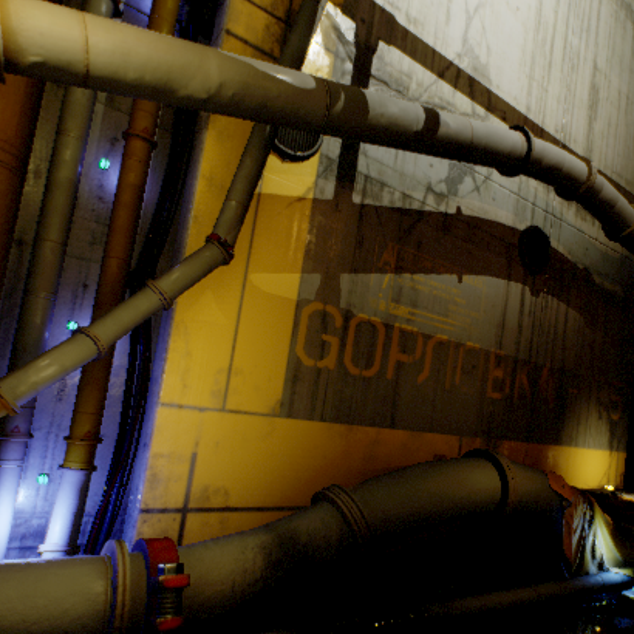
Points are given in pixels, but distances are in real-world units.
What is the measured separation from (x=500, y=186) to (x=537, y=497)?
4.85 meters

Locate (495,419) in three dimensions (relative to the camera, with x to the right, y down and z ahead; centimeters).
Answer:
(290, 167, 756)

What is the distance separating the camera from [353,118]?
16.7 ft

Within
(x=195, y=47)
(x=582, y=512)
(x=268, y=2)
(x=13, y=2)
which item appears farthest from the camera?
(x=582, y=512)

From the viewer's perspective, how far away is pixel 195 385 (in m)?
5.36

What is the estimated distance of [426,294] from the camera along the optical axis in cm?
698

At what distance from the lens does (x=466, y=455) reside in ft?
20.9

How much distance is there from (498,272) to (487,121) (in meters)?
2.38

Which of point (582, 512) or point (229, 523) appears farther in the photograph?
point (582, 512)

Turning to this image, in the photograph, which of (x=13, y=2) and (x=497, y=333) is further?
(x=497, y=333)

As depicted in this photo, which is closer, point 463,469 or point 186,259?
point 186,259

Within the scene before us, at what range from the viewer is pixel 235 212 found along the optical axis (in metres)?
5.26

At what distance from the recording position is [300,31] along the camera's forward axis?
572cm

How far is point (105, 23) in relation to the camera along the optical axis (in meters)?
4.07

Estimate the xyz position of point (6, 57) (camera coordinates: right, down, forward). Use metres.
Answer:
(-2.05, -1.72, 3.85)

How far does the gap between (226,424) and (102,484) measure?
4.40 feet

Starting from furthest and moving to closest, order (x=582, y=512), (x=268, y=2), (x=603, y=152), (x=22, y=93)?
(x=603, y=152) > (x=582, y=512) > (x=268, y=2) > (x=22, y=93)

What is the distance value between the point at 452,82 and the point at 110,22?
16.5 ft

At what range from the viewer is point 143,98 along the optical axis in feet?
14.4

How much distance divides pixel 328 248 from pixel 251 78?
2190 millimetres

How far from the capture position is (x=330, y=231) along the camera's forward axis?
20.6ft

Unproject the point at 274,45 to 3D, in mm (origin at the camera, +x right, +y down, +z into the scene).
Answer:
(-430, -3065, 6079)

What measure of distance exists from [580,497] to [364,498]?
4062mm
